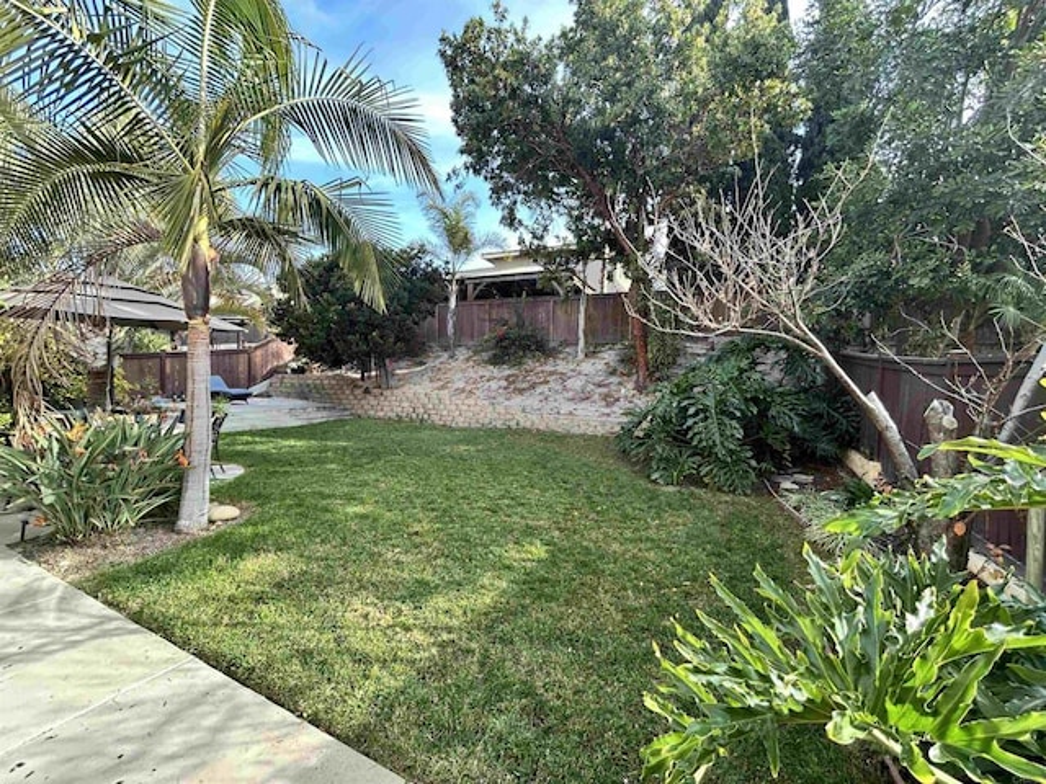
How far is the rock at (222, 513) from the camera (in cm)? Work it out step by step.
Edges: (208, 512), (241, 512)
Actual size: about 32.6 cm
Size in pixels = 241 - 208 = 33 px
Focal length: about 490 px
Distance = focal length * actual size / size in pixels = 490 * 32.6 / 33 = 484.1 cm
